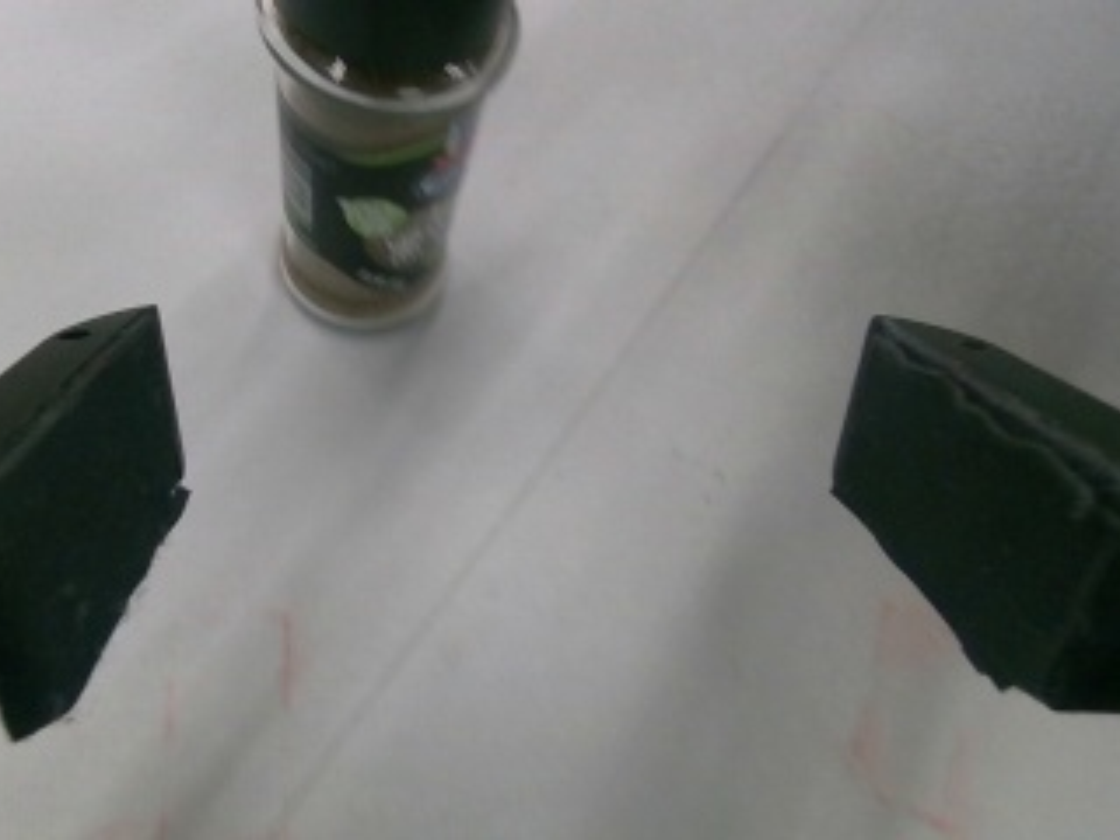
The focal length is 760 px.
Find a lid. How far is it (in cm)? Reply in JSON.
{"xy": [397, 40], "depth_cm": 11.0}
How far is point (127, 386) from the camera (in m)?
0.082
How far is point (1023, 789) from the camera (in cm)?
16.8
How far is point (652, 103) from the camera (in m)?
0.230
